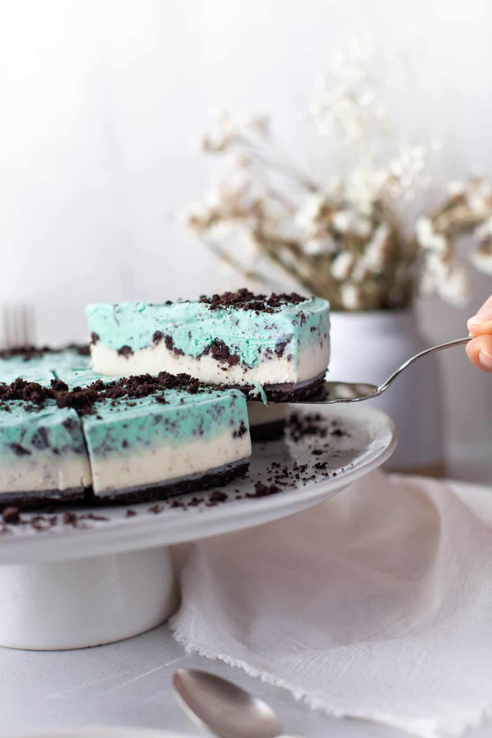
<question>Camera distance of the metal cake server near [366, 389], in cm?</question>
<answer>54.7</answer>
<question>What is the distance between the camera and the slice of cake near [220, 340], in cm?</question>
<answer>52.6</answer>
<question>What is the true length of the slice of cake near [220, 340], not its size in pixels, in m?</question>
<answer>0.110</answer>
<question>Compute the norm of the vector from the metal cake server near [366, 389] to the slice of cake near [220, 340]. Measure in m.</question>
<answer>0.076</answer>
